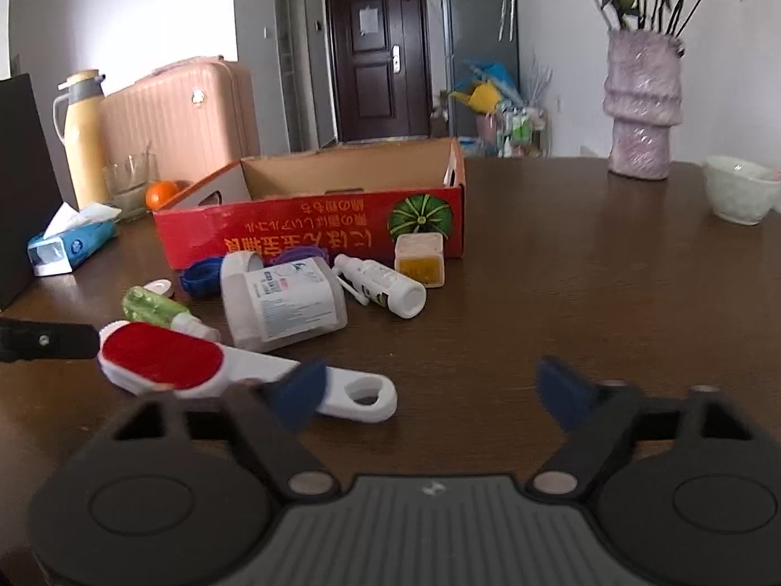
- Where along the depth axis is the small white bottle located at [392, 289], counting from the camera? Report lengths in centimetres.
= 30.0
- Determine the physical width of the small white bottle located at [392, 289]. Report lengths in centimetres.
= 2.8
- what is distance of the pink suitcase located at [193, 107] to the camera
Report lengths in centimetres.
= 58.6
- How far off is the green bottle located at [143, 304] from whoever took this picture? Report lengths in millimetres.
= 294
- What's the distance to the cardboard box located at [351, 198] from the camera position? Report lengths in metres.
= 0.361
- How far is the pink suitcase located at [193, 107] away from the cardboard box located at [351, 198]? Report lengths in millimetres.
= 457
